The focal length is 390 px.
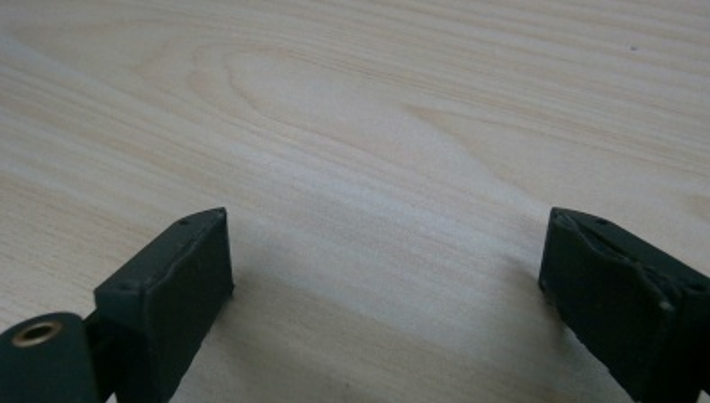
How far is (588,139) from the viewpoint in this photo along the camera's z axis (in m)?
0.124

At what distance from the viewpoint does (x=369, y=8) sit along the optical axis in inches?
6.18

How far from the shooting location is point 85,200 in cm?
11.5

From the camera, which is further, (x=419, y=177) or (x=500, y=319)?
(x=419, y=177)

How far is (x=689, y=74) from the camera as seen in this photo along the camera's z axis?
13.8cm

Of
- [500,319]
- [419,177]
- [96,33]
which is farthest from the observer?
[96,33]

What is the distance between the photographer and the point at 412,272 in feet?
0.339

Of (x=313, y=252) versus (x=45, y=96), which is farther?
(x=45, y=96)

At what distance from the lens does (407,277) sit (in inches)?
4.04

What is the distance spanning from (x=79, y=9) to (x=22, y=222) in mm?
98

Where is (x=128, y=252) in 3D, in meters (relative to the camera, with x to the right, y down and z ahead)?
(-0.062, 0.014, 0.106)

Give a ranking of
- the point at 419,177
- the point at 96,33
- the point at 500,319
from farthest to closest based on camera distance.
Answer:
the point at 96,33
the point at 419,177
the point at 500,319

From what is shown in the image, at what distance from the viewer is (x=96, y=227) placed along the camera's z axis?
110 mm

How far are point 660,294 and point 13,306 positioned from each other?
141 millimetres

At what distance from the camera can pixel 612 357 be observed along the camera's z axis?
70mm

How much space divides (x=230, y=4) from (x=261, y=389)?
0.145 m

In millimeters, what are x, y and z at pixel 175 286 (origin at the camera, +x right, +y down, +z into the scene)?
(-29, 14, 63)

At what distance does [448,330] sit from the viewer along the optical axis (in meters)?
0.096

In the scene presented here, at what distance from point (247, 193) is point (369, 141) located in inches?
1.62

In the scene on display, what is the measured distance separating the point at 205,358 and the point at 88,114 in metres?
0.094

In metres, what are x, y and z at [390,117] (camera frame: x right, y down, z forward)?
(0.012, -0.028, 0.129)

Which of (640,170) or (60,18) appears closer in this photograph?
(640,170)

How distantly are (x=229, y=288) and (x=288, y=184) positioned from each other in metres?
0.035
